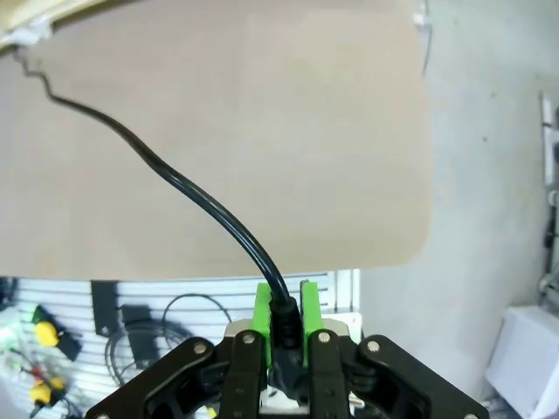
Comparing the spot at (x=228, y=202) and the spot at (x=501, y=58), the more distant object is the spot at (x=501, y=58).
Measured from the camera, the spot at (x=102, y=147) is 39.0 cm away.
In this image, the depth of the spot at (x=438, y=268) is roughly 134.3 cm.
